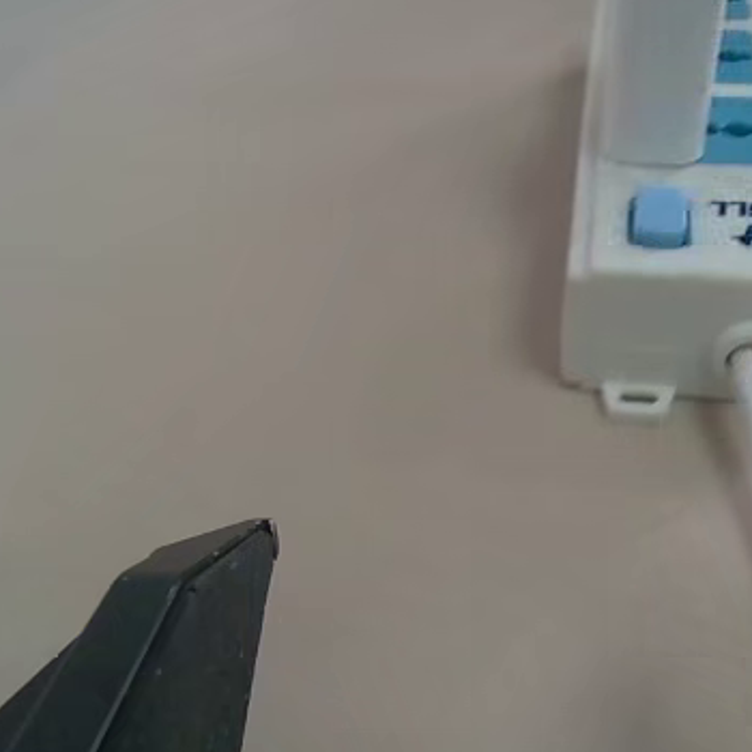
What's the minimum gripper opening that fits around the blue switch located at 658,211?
About 1.2 centimetres

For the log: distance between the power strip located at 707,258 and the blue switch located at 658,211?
About 1.5 centimetres

